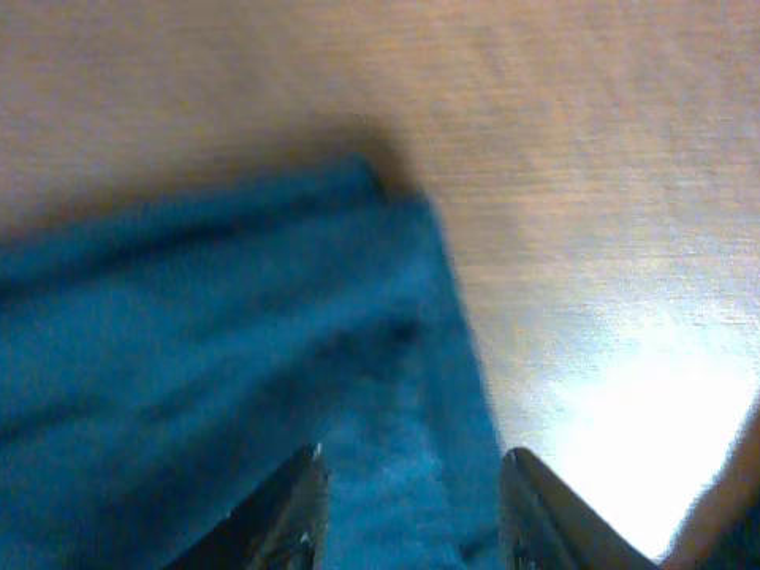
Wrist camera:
- Does the navy cloth at <211, 331> lie closer than 50 millimetres to the tips of the claw? (yes/no)
- no
